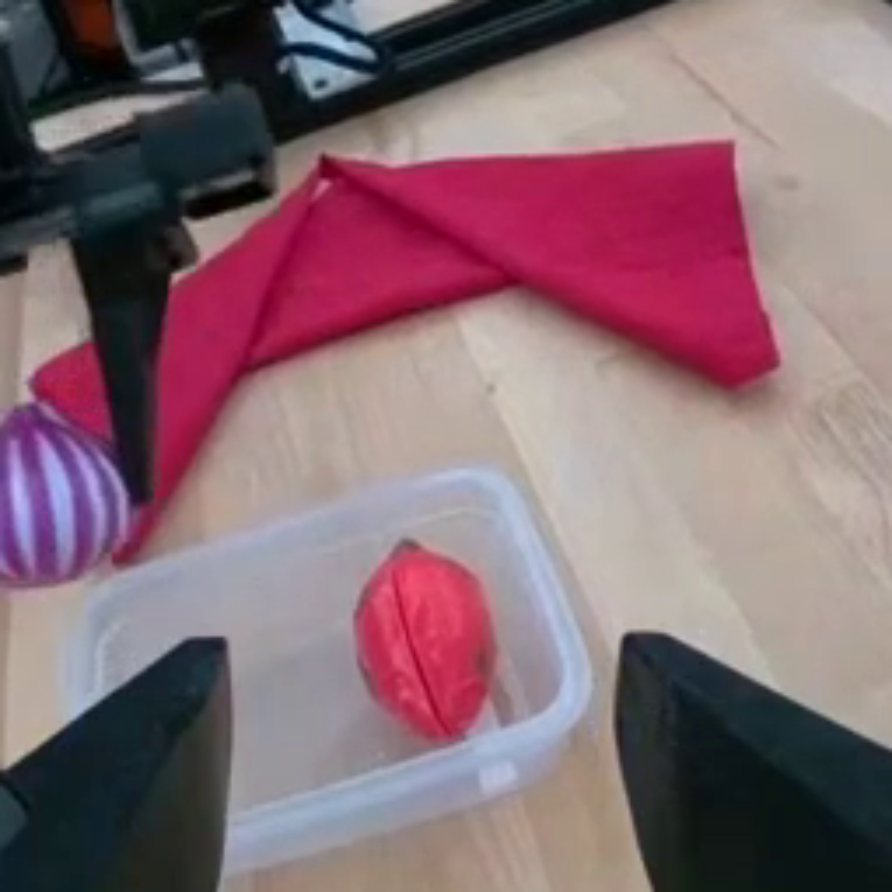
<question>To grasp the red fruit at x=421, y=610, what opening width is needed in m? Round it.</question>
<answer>0.05 metres</answer>
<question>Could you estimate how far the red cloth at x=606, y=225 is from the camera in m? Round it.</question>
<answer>0.55 metres</answer>
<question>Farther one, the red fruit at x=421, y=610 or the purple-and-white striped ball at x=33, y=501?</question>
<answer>The red fruit</answer>
